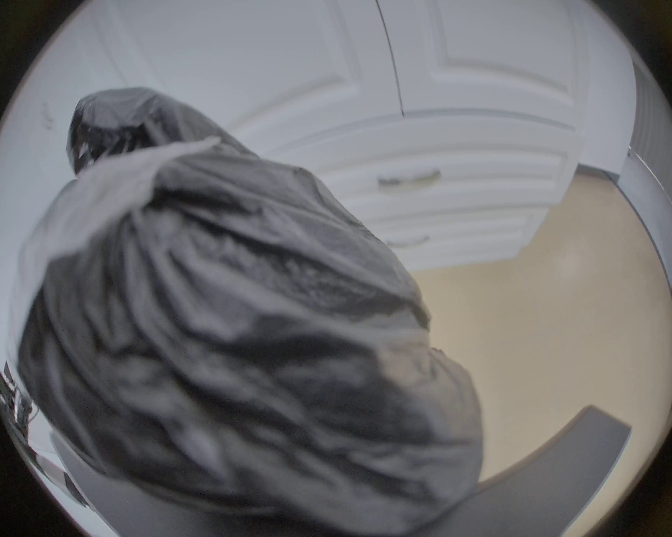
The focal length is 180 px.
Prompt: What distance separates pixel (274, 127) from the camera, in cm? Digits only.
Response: 22.6

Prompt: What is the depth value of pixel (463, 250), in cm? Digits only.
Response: 44.2

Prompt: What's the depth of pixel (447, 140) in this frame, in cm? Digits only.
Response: 21.1

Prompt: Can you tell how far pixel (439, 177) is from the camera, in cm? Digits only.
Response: 26.1

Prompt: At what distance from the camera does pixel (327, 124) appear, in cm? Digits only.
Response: 22.3

